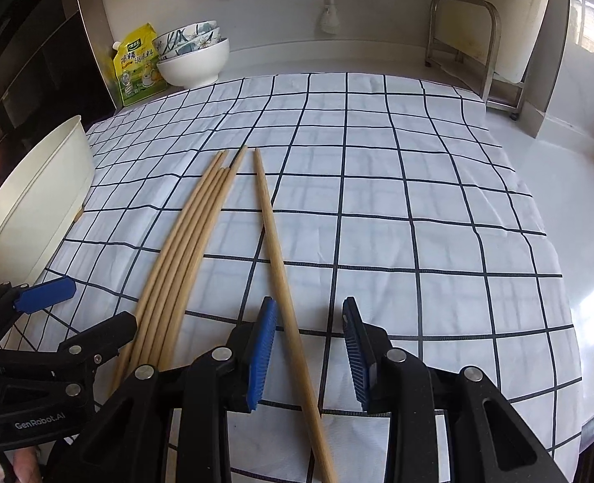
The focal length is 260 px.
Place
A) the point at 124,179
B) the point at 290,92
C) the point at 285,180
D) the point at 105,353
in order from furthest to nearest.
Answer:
1. the point at 290,92
2. the point at 124,179
3. the point at 285,180
4. the point at 105,353

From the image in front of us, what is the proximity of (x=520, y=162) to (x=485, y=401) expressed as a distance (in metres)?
0.27

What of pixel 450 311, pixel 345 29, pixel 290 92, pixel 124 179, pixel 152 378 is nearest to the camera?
pixel 152 378

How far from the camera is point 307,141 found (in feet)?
0.71

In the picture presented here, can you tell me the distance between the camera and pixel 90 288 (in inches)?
5.85

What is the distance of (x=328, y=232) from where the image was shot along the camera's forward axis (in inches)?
6.15

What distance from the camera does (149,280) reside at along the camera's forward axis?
0.14m

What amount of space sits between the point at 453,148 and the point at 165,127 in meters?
0.34

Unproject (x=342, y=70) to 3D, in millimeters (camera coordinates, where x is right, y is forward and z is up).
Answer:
(71, 347, 279)

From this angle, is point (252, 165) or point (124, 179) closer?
point (252, 165)

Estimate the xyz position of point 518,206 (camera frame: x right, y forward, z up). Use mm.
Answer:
(175, 148, 29)

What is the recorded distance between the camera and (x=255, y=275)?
0.474ft

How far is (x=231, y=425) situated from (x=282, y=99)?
1.040ft

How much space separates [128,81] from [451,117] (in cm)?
61.1

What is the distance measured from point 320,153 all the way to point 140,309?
7.03 inches

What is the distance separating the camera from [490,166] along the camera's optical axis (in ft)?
0.58

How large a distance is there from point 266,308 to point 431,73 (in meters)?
0.47

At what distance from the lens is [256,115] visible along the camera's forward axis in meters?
0.26

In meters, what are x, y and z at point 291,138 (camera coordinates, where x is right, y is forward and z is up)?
(-0.006, 0.224, 0.094)

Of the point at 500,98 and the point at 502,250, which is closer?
the point at 502,250

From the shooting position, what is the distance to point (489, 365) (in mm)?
94

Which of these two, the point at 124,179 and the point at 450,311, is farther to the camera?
the point at 124,179

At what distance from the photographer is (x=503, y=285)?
11.7 cm
